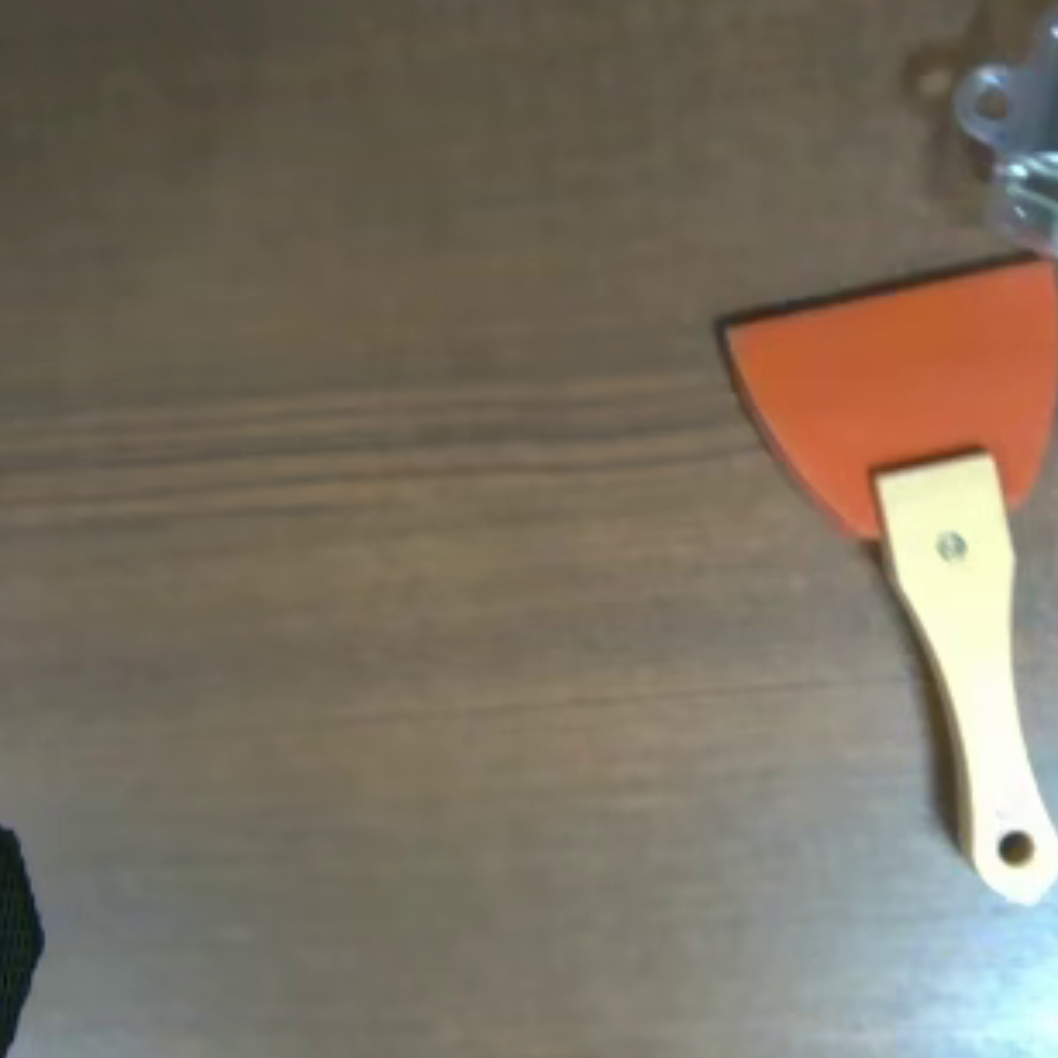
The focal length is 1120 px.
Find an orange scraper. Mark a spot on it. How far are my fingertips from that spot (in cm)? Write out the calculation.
Where the fingertips would meet: pixel (552, 882), depth ≈ 9.5 cm
Orange scraper: pixel (897, 384), depth ≈ 33.3 cm
Ahead = object depth − fingertip depth = 33.3 − 9.5 = 23.8 cm
Right of the fingertips ≈ 10.2 cm
Down from the fingertips ≈ -6.1 cm
Distance = √(ahead² + right² + down²) = √(23.8² + 10.2² + (-6.1)²) = 26.6 cm
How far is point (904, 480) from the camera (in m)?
0.326
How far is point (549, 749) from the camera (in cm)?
34.8
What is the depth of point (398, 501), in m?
0.353
